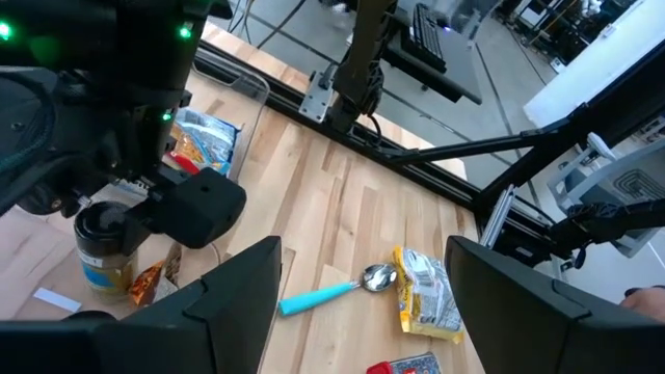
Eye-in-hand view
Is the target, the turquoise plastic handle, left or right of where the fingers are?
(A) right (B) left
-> (B)
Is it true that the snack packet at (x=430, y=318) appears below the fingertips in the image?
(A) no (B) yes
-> (B)
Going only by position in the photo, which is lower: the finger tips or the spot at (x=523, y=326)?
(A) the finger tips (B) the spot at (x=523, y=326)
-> (B)
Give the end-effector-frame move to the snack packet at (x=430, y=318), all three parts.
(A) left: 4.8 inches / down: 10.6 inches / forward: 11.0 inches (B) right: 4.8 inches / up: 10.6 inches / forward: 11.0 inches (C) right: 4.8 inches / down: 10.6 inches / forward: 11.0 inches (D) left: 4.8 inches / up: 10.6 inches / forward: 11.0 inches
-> (C)
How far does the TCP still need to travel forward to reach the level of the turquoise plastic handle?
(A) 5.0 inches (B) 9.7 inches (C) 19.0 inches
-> (B)
